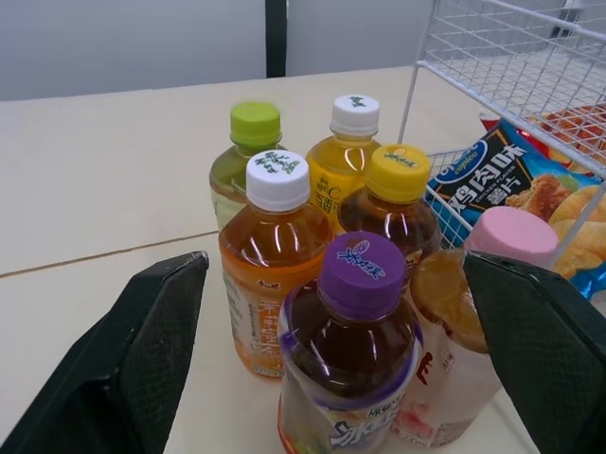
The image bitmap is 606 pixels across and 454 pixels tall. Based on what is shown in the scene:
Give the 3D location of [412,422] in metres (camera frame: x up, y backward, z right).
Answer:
(-0.113, -0.215, 0.063)

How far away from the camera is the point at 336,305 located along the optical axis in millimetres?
137

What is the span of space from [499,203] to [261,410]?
229mm

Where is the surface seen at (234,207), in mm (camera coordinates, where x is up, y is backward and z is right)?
(13, -236, -44)

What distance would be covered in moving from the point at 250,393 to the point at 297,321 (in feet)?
0.435

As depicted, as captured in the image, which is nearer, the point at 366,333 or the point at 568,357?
the point at 568,357

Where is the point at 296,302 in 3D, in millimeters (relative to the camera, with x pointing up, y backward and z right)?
(-31, -158, -3)

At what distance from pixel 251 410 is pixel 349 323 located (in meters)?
0.146

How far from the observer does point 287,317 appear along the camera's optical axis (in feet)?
0.514

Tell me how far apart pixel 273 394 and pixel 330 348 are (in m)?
0.135

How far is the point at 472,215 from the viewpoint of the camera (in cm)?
29.2

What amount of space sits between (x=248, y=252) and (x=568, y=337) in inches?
5.49

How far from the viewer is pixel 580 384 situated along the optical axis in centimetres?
6.1

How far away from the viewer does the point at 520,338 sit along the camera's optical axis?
7.7 cm

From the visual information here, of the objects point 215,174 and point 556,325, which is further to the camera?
point 215,174

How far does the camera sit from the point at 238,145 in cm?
23.3

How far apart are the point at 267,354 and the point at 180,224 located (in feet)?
0.661

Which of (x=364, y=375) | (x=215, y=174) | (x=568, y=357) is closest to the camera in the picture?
(x=568, y=357)

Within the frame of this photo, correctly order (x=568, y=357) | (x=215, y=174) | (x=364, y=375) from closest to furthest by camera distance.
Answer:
(x=568, y=357) < (x=364, y=375) < (x=215, y=174)

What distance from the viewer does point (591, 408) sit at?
0.199 ft

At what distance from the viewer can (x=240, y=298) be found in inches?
8.06

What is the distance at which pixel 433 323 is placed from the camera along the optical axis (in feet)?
0.544

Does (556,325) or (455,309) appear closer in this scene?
(556,325)
